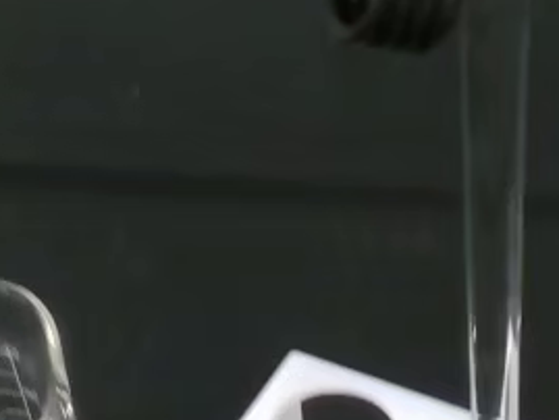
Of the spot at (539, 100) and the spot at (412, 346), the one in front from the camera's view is the spot at (412, 346).
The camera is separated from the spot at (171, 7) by sixty-three centimetres.
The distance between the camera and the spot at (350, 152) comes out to fifty-four centimetres.
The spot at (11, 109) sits fifty-eight centimetres from the camera.
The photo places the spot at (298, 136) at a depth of fifty-five centimetres.
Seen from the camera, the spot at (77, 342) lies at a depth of forty-six centimetres.
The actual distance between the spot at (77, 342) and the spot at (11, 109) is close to sixteen centimetres.
